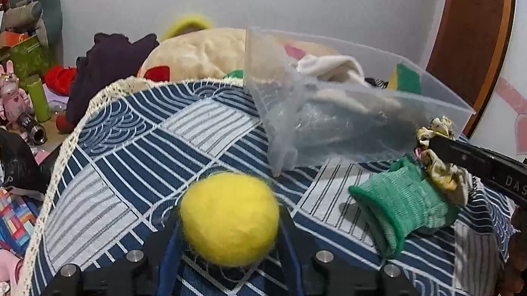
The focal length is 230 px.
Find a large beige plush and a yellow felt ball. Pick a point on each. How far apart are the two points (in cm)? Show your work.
Large beige plush: pixel (199, 53), depth ≈ 60.1 cm
Yellow felt ball: pixel (229, 219), depth ≈ 9.1 cm
Offset across the image ≈ 31.8 cm
Depth offset = 60.1 - 9.1 = 51.0 cm
Total distance = sqrt(offset across the image^2 + depth offset^2) = sqrt(31.8^2 + 51.0^2) = 60.1 cm
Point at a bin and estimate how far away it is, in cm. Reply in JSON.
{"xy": [344, 121], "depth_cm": 14.4}
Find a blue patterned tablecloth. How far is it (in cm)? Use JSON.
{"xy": [139, 151], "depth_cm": 18.7}
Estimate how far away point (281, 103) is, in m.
0.148
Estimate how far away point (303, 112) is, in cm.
13.5
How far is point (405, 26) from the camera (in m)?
1.358
